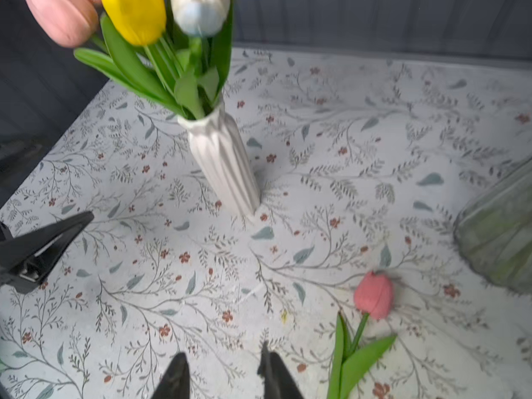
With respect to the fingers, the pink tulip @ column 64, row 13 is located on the left.
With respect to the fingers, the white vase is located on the left.
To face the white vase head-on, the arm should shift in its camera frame up.
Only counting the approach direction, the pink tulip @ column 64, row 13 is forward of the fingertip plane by 15.8 centimetres.
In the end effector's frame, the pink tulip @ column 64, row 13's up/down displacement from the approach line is 11.0 centimetres up.
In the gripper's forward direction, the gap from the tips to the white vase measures 23.6 centimetres.
